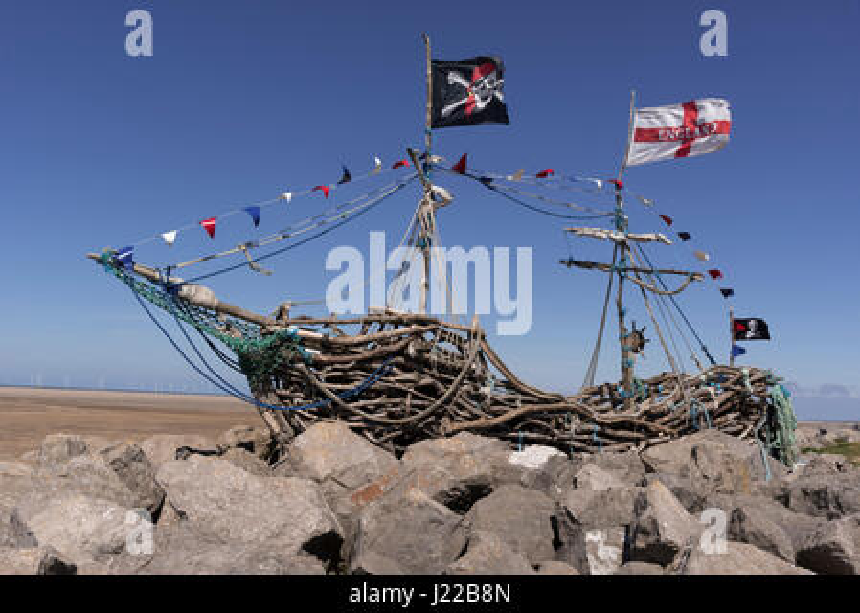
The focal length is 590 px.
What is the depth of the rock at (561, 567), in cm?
543.0
